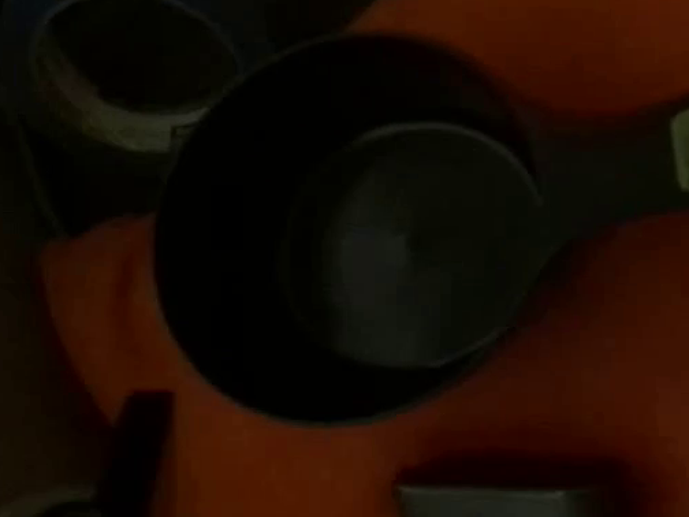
| the surface at (x=521, y=81) depth | 9.3 inches. |
| camera-to-surface at (x=632, y=74) distance | 8.8 inches. |
| depth of the surface at (x=617, y=439) | 8.5 inches. |
| 3D dist the surface at (x=313, y=426) to the surface at (x=521, y=81) | 3.6 inches. |
| less depth (the surface at (x=93, y=260) vs the surface at (x=313, y=426)) | The surface at (x=313, y=426). |
| depth reading for the surface at (x=587, y=322) | 8.7 inches. |
